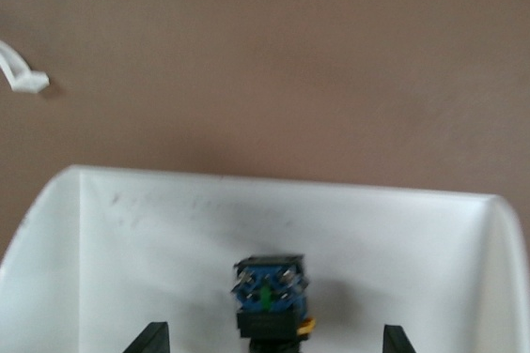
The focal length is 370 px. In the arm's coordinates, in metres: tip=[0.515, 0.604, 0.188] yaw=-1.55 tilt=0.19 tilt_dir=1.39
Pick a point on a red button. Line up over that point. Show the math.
Red button: pixel (273, 349)
Going straight down, the gripper lands at: (292, 308)
Error right in the picture ≈ -0.008 m
Error up in the picture ≈ -0.020 m
Picture right, in the arm's axes = (cos(yaw), sin(yaw)) = (cos(-1.55), sin(-1.55)) = (0.021, -1.000)
Picture up, in the arm's axes = (-sin(yaw), cos(yaw)) = (1.000, 0.021)
Move = error right × picture right + error up × picture up = -0.008 × (0.021, -1.000) + (-0.020) × (1.000, 0.021) = (-0.020, 0.008) m
Target = tip + move = (0.515, 0.604) + (-0.020, 0.008) = (0.495, 0.612) m
Distance to move = √((-0.020)² + 0.008²) = 0.022 m
Lined up before moving (within 0.02 m)? 0.022 ≥ 0.02, so no
